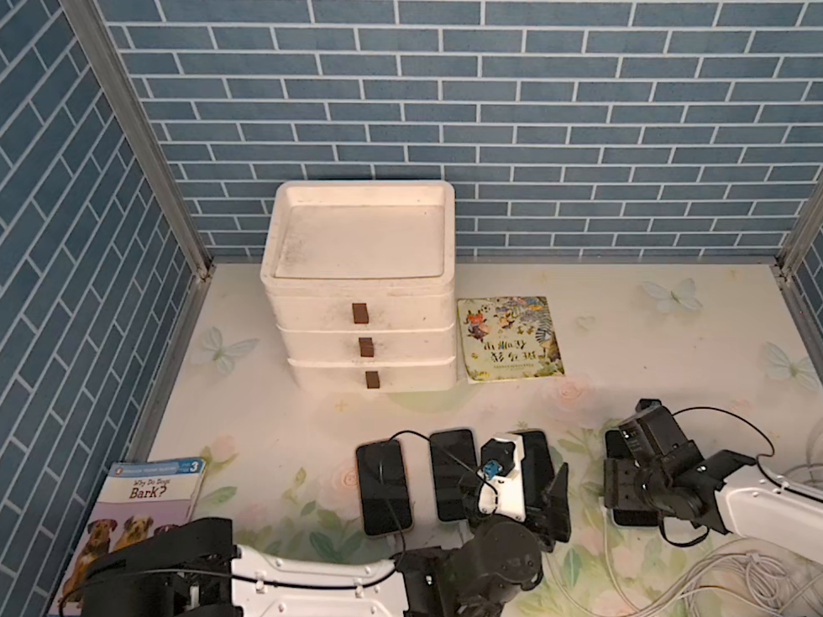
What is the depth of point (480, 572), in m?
0.549
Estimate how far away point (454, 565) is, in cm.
59.4
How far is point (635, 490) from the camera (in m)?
0.814
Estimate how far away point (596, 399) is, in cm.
103.1
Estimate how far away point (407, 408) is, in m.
1.016
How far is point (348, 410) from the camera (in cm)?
101.1
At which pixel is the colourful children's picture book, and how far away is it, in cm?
(507, 337), 111.2 cm
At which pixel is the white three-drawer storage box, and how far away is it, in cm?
(359, 278), 86.4 cm
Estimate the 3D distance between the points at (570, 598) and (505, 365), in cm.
38.3
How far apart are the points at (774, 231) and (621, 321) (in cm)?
37.5
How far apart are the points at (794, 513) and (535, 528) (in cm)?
25.8
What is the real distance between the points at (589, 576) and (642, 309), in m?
0.514
